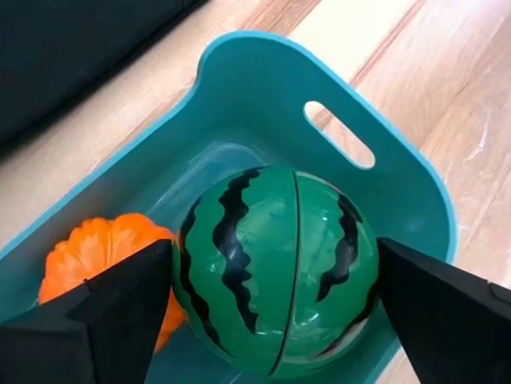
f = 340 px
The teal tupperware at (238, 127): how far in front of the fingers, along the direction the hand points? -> roughly 6.3 centimetres
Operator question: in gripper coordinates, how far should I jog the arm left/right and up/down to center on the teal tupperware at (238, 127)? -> left by 1.1 centimetres, up by 2.8 centimetres
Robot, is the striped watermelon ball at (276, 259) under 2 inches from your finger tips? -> yep
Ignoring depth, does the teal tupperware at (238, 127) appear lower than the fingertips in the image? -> nope
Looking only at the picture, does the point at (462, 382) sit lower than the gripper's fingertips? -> yep
